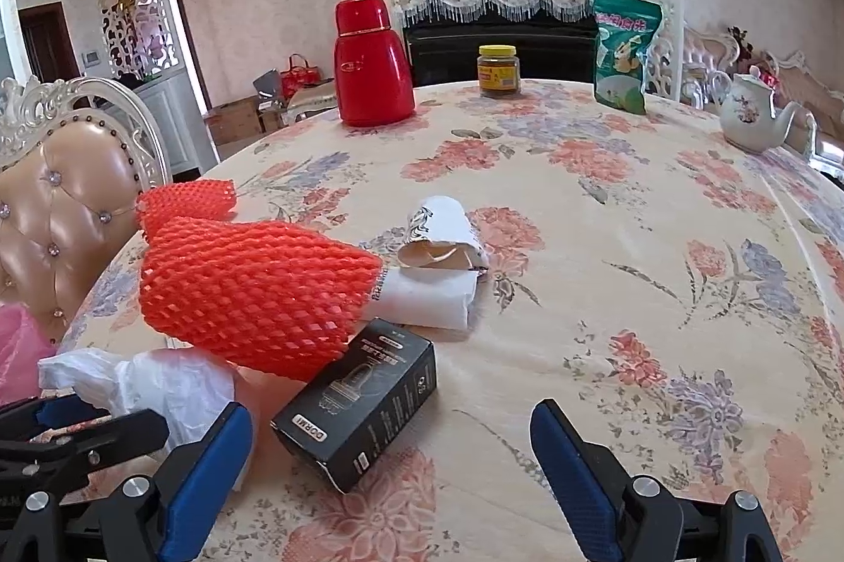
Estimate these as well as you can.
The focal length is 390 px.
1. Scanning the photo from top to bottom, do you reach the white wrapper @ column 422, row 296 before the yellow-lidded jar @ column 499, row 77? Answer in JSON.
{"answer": "no"}
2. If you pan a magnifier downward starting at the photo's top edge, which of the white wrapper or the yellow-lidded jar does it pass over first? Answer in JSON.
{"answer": "the yellow-lidded jar"}
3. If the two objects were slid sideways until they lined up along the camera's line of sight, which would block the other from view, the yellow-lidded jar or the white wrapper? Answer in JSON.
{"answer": "the white wrapper"}
